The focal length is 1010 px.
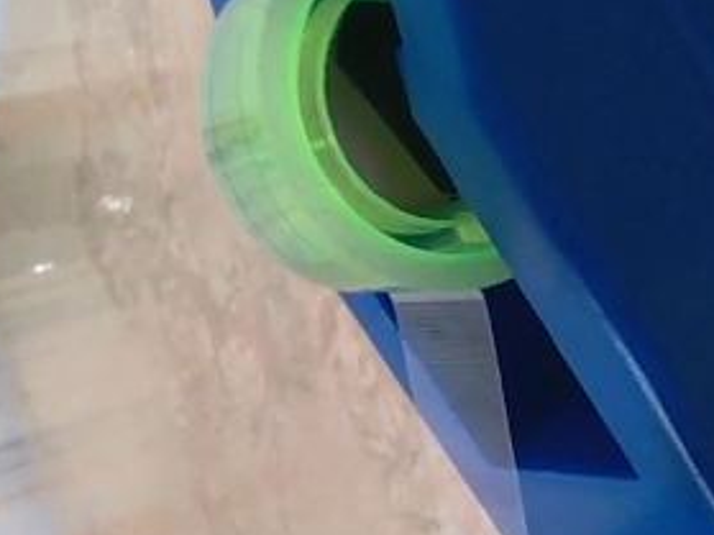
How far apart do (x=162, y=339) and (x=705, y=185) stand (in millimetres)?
368

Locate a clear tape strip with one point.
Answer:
(459, 410)

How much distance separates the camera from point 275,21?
3.76 inches

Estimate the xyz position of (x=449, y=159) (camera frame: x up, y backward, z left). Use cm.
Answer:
(1.0, -9.6, -0.9)

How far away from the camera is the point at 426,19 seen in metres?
0.09

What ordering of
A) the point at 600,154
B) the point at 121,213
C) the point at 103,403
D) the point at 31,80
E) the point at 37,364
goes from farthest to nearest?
the point at 37,364, the point at 103,403, the point at 31,80, the point at 121,213, the point at 600,154

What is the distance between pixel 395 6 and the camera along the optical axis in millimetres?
95

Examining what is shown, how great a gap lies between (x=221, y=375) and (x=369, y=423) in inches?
4.57

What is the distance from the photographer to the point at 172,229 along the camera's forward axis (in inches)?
15.48

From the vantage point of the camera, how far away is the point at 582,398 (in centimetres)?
11.9

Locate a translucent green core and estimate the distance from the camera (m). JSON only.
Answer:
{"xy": [328, 126], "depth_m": 0.098}

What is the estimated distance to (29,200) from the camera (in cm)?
61.4

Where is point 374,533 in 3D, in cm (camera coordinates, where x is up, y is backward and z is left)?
(-7.9, -30.1, -0.6)

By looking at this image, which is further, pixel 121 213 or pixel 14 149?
pixel 14 149

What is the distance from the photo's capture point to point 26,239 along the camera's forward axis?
2.145 feet

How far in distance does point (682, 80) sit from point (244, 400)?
0.29 m

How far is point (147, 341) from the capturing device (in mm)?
465

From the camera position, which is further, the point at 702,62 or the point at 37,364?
the point at 37,364
